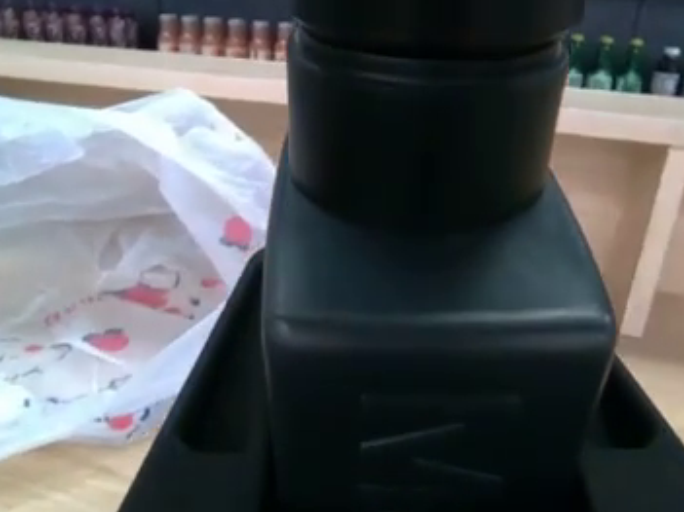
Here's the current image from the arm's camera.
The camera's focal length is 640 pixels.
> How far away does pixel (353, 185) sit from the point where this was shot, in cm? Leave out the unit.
7.0
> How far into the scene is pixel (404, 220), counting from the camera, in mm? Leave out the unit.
70
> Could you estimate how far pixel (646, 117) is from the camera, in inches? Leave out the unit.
18.6
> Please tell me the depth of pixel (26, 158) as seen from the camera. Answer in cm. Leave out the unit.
50.9
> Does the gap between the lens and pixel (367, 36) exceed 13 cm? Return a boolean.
false
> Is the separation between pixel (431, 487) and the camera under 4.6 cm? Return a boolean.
false
